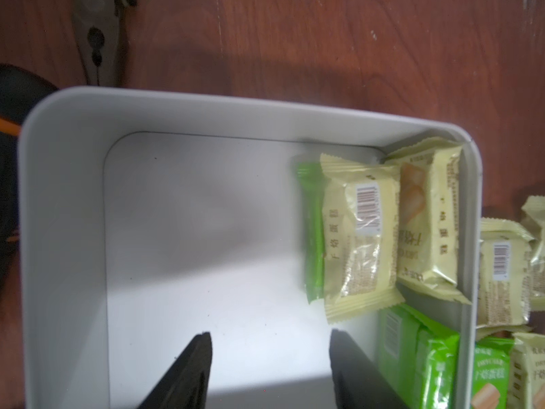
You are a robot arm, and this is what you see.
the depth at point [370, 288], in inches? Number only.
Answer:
5.2
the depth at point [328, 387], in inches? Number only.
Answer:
6.2
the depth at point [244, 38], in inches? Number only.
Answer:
5.7
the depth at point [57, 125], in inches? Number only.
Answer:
3.3
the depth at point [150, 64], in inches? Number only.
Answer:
5.2
